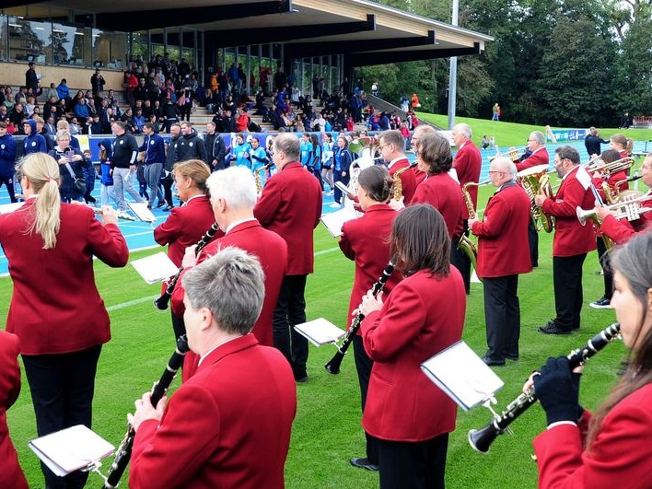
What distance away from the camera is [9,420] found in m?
6.33

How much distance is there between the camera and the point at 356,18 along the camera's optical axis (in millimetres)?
30814

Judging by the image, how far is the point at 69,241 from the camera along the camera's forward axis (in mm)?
4556

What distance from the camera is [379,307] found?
401 centimetres

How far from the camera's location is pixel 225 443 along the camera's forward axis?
99.4 inches

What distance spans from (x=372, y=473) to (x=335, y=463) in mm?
297

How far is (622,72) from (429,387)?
70711 millimetres

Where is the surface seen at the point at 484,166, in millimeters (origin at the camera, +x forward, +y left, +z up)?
(35912, -7064, 3476)

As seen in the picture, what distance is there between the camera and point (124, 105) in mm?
30883

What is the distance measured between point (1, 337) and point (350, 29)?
103 feet

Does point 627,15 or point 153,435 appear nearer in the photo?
point 153,435

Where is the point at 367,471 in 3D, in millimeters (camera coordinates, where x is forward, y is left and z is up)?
(5473, -285, -1542)

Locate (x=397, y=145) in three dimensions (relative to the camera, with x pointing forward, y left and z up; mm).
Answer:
(8041, -708, 981)

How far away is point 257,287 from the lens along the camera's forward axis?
2747 millimetres

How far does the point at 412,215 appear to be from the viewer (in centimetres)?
395

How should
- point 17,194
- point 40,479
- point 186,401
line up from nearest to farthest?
point 186,401, point 40,479, point 17,194

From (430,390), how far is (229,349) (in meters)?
1.44

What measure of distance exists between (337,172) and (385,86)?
37993 mm

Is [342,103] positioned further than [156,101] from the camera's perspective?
Yes

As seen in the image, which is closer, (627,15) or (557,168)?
(557,168)

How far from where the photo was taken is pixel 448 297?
3.83m

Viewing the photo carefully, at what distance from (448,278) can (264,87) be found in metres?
34.8

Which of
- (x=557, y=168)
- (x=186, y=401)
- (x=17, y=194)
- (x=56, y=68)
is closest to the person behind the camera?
(x=186, y=401)
